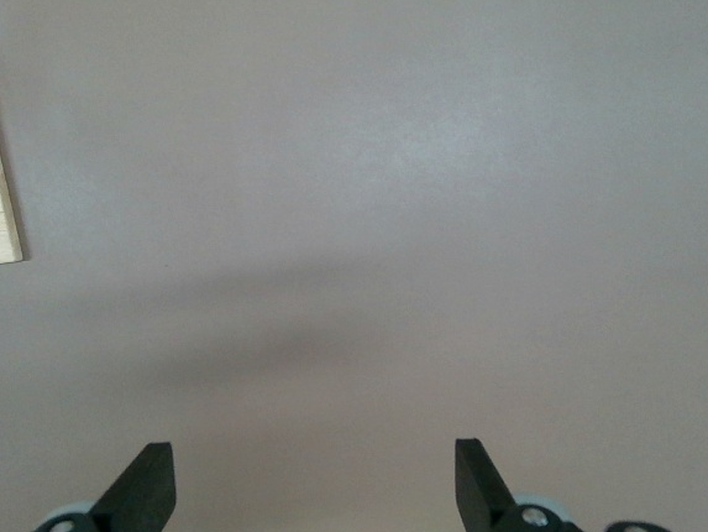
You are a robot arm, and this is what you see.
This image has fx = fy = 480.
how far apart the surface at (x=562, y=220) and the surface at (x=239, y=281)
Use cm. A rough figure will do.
42 cm
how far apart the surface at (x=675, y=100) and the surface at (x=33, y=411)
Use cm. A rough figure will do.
92 cm
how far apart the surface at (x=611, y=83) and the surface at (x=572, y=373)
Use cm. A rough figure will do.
36 cm
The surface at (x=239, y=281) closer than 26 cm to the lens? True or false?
false
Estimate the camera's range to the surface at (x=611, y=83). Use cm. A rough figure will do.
58 cm
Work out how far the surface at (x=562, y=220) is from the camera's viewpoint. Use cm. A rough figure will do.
60 cm
